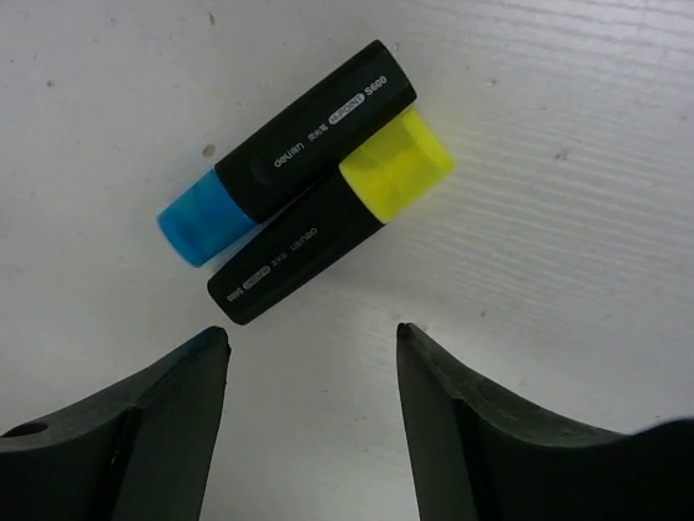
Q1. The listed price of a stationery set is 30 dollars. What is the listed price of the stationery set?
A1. The listed price of the stationery set is 30 dollars.

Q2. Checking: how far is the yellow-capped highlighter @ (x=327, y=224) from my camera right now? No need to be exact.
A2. 17 centimeters

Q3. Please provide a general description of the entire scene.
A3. Two black-bodied highlighters, one with a blue cap and one with a yellow cap, lie side by side on a pale, slightly marked surface. They point in opposite directions. Two dark gripper fingers extend into view from the bottom of the image.

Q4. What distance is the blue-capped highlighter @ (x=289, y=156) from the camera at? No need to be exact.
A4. 17 centimeters

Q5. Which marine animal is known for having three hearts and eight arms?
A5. The octopus is known for having three hearts and eight arms.

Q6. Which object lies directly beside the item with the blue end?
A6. The yellow-capped highlighter

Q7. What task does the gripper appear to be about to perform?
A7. Apparently picking up a highlighter

